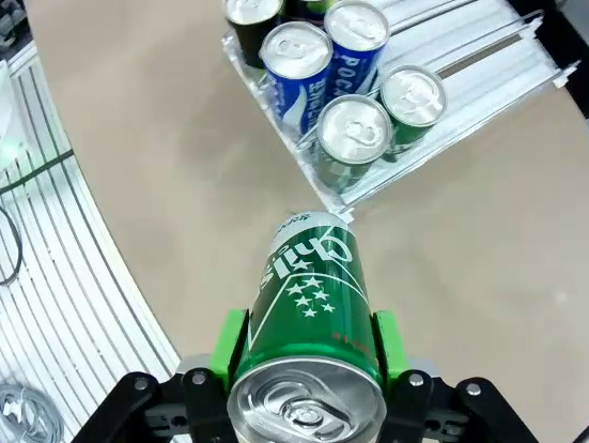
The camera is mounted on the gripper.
Prompt: Check which of the green can at (309, 311) and the dispenser at (475, 39) is farther from the camera.
A: the green can B: the dispenser
Response: B

Prompt: Give the 3D distance separating the dispenser at (475, 39) and the spot at (30, 424).
A: 532 mm B: 307 mm C: 1594 mm D: 921 mm
Response: D

Prompt: distance camera the spot at (541, 341)
A: 190 mm B: 382 mm
Response: B

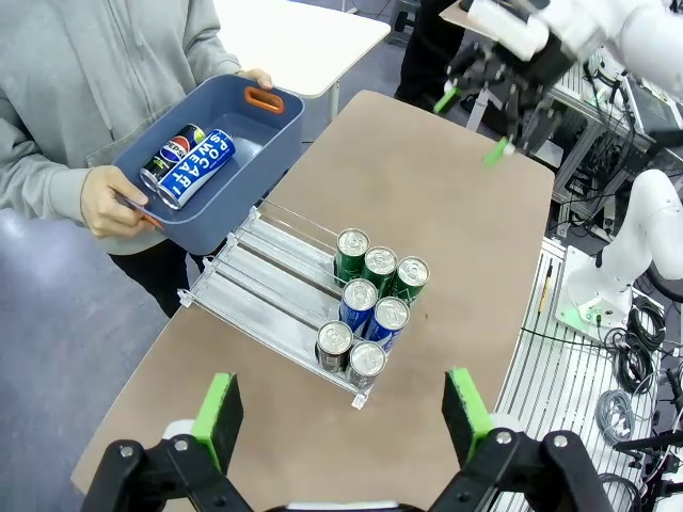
Prompt: Check which of the spot at (574, 312) and the dispenser at (253, 280) is farther from the camera.
A: the dispenser at (253, 280) B: the spot at (574, 312)
Response: B

Prompt: Give the 3D distance separating the spot at (574, 312) and the spot at (569, 197).
A: 4103 mm B: 1323 mm C: 7226 mm D: 2329 mm
Response: B

Prompt: distance camera the spot at (554, 378)
A: 234 mm B: 786 mm C: 429 mm
Response: B

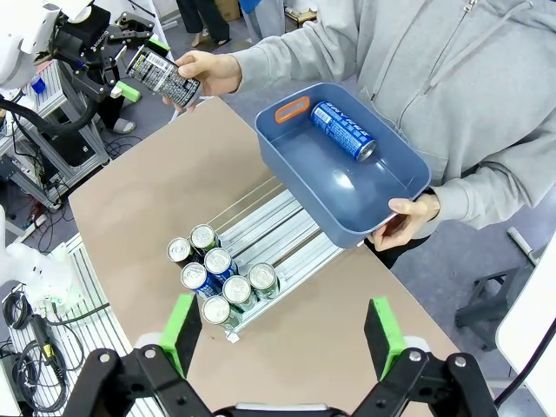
Prompt: Check which of the spot at (80, 298) and the spot at (446, 217) is farther from the camera.
A: the spot at (446, 217) B: the spot at (80, 298)
Response: B

Prompt: Give the 3D distance separating the dispenser at (278, 229) and the spot at (202, 142).
A: 158 mm B: 240 mm C: 364 mm
Response: C

Prompt: distance camera the dispenser at (278, 229)
A: 3282 mm B: 750 mm C: 1227 mm D: 2007 mm
Response: B

